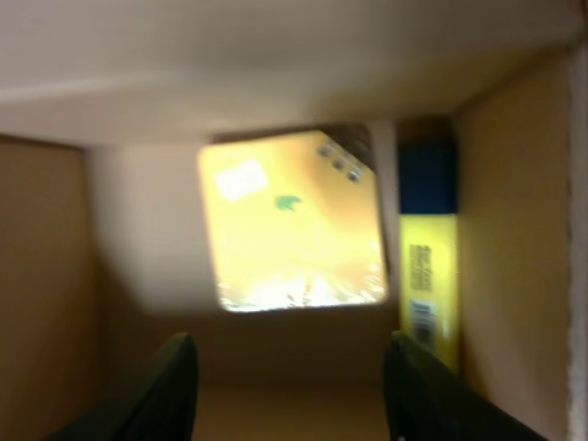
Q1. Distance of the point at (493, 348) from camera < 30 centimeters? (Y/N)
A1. Y.

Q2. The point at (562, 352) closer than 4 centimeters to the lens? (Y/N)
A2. N.

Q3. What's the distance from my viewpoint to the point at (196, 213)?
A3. Roughly 20.1 centimeters.

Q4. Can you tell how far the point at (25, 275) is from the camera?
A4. Roughly 15.8 centimeters.

